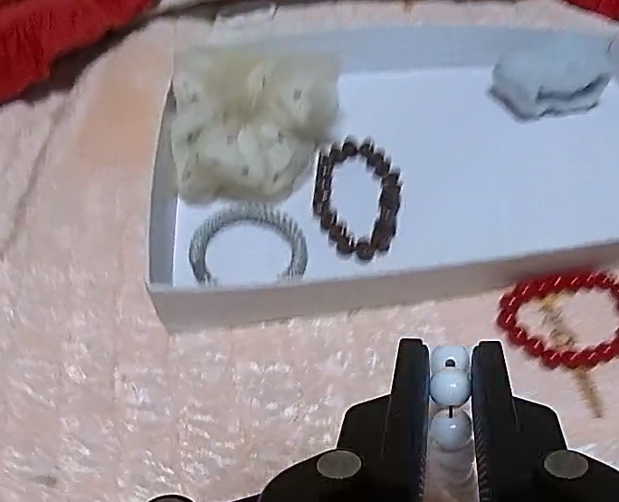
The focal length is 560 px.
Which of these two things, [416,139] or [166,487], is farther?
[416,139]

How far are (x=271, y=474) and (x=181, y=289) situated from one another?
0.081 metres

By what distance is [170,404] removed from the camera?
0.225 m

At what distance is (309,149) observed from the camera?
0.307 meters

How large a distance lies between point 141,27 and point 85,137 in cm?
13.2

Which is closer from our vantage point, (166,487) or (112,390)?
(166,487)

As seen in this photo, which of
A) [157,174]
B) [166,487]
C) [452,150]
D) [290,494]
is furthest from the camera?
[452,150]

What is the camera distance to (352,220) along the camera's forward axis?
0.285 meters

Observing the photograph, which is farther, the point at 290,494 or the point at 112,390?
the point at 112,390

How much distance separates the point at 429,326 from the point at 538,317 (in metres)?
0.052

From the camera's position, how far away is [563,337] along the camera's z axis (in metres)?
0.234

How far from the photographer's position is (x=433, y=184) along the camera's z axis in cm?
30.1

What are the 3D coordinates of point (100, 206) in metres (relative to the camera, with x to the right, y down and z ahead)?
(-0.120, -0.023, 0.301)

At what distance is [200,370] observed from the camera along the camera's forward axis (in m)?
0.235

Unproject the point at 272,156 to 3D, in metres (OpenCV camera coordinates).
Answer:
(-0.020, -0.049, 0.292)

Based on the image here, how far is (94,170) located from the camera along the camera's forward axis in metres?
0.319

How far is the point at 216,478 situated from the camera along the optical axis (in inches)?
7.98

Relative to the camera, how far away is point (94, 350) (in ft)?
0.796

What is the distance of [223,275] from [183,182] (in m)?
0.059

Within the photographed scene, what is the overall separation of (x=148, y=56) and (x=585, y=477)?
1.330 ft

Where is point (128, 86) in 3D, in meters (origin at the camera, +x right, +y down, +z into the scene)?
(-0.132, -0.112, 0.368)

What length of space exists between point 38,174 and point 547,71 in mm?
332

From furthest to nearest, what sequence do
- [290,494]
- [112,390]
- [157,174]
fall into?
[157,174] > [112,390] > [290,494]
